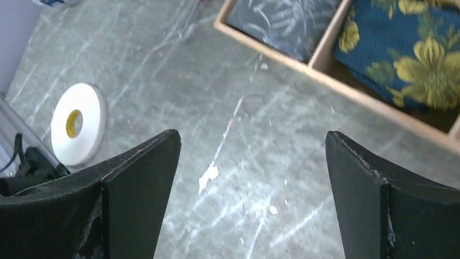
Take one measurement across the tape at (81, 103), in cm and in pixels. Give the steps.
Physical span ≈ 12.1 cm
Edge pixels: (64, 164), (91, 86)
Span in pixels = sqrt((91 - 64)^2 + (164 - 86)^2) = 83 px
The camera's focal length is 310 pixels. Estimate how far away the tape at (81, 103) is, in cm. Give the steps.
Distance = focal length * physical span / span in pixels = 310 * 12.1 / 83 = 45.2 cm
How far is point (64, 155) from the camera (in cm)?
44.5
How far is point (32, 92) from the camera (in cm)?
54.0
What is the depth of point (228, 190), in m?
0.314
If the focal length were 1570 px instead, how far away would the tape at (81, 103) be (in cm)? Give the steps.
Distance = focal length * physical span / span in pixels = 1570 * 12.1 / 83 = 228.9 cm
